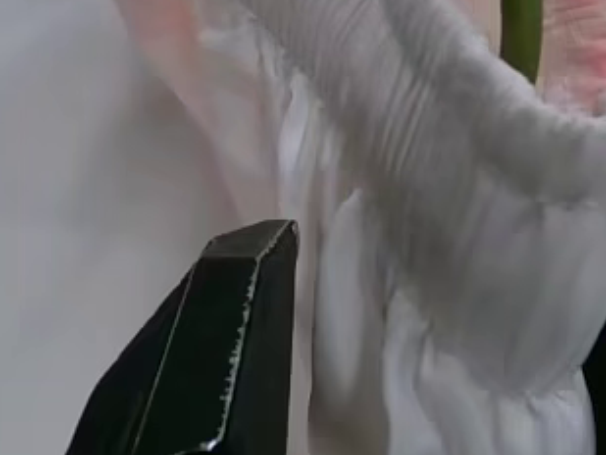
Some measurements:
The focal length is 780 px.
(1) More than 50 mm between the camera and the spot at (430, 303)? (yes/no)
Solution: Yes.
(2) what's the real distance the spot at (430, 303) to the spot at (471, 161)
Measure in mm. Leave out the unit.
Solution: 14
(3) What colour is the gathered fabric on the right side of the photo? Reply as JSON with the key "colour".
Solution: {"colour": "white"}
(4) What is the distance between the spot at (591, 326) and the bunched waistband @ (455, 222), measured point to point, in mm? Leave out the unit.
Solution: 15
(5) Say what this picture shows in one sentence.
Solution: A close-up of gathered, wrinkled cloth with a dark gripper finger reaching up beside it from the bottom of the view.
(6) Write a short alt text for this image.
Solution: Dark gripper finger next to bunched, pale fabric.
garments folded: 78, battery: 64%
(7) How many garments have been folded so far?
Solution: 78 garments
